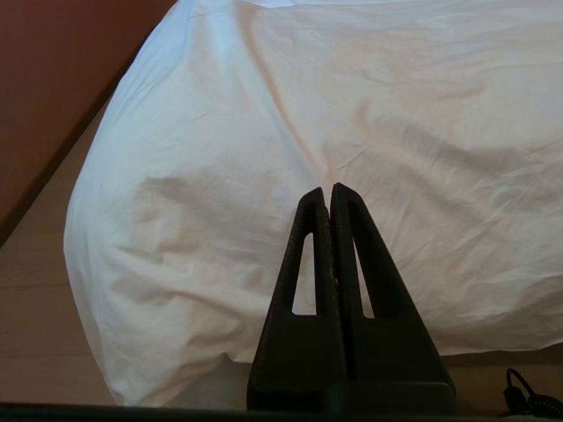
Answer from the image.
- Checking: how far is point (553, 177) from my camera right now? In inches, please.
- That's 13.0 in.
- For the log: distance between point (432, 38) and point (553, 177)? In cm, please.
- About 23.0 cm, straight-line.
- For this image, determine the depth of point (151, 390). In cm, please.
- Depth: 35.9 cm.
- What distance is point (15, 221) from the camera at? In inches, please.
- That's 46.7 in.
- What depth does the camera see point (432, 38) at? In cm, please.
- Roughly 46.0 cm from the viewpoint.
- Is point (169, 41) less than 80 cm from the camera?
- yes
